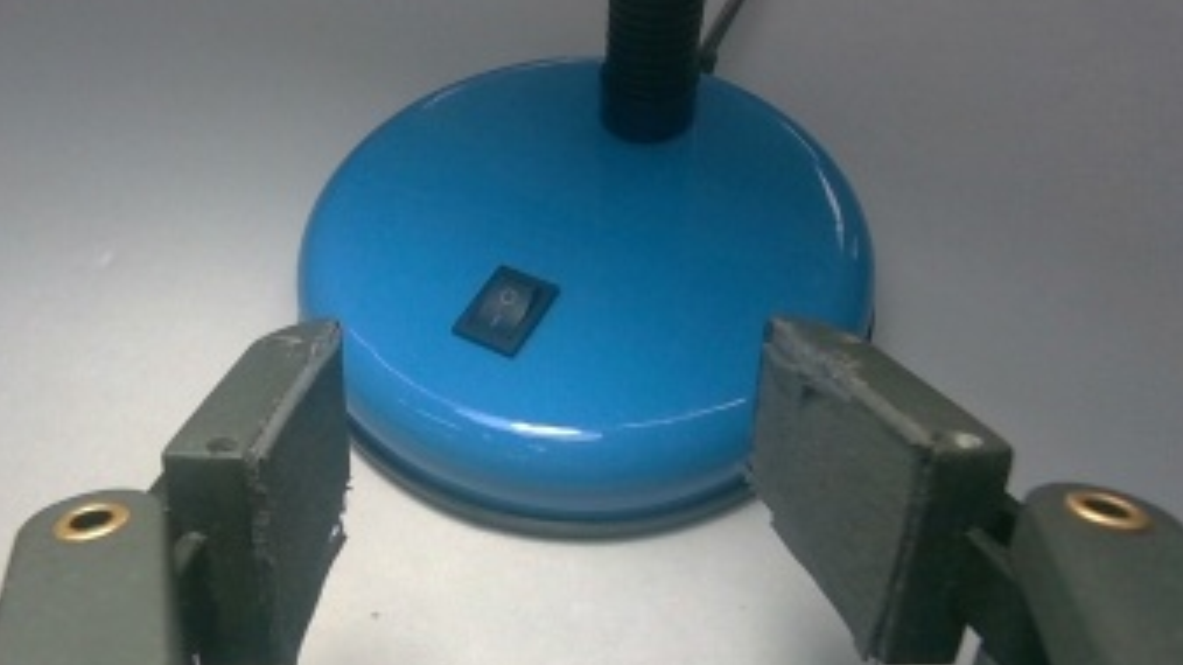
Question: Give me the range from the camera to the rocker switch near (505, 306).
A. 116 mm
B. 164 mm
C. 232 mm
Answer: B

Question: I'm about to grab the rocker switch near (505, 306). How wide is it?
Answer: 13 mm

